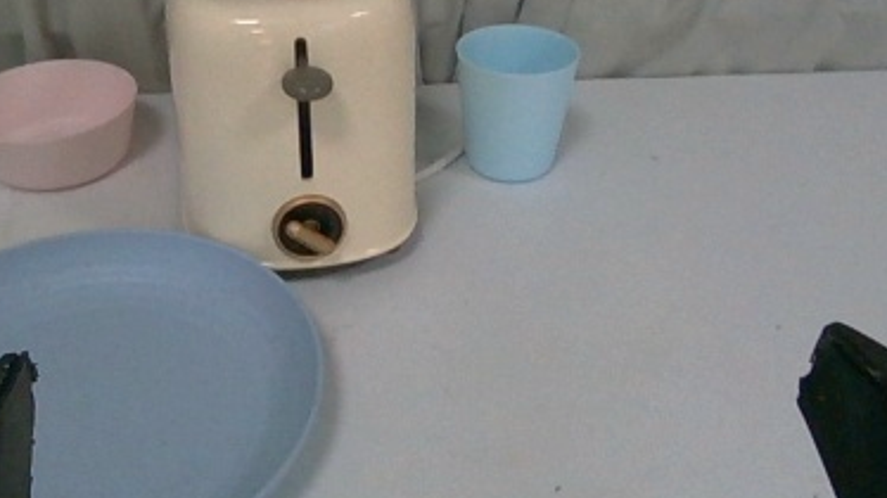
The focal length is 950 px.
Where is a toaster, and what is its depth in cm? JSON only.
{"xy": [295, 74], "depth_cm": 45.2}
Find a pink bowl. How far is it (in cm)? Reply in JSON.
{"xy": [5, 112], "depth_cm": 66.5}
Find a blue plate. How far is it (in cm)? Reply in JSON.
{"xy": [179, 359], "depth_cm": 47.6}
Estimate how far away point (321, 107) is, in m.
0.471
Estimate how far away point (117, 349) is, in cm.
48.2
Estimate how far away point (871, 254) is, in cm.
54.5
